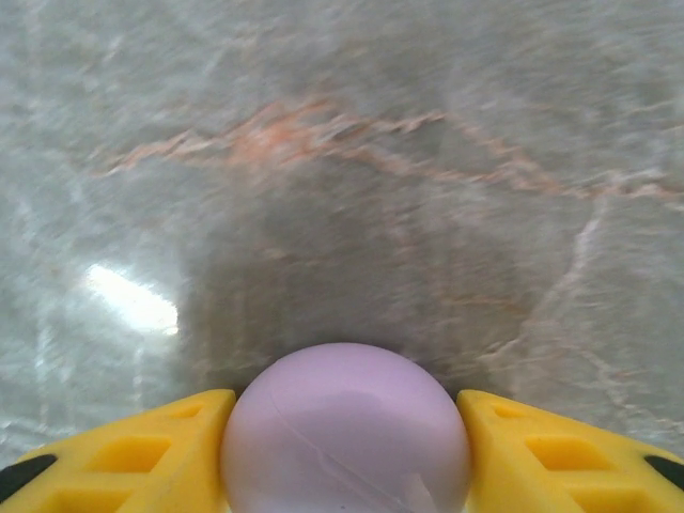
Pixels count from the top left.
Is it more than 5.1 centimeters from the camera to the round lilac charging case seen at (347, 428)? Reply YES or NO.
YES
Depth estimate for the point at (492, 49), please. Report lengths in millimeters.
70 millimeters
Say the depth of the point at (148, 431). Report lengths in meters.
0.071 meters
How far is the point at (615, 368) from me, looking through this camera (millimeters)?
89 millimeters
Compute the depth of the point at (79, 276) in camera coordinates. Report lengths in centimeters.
8.5 centimeters
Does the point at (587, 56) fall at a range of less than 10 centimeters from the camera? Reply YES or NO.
YES
